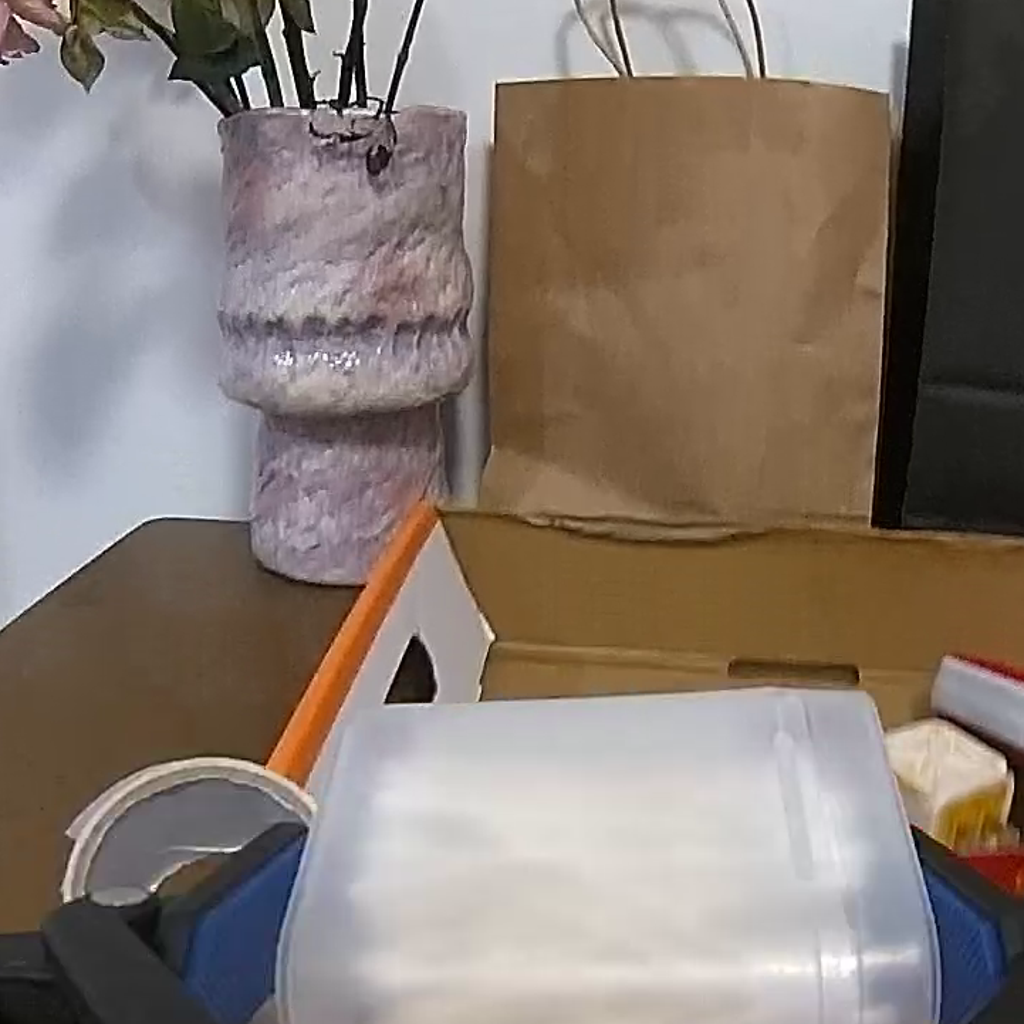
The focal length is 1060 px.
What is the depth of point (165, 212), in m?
0.58
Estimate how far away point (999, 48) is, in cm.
41.3
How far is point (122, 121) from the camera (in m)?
0.56
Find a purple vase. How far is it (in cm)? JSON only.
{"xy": [348, 271], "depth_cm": 46.0}
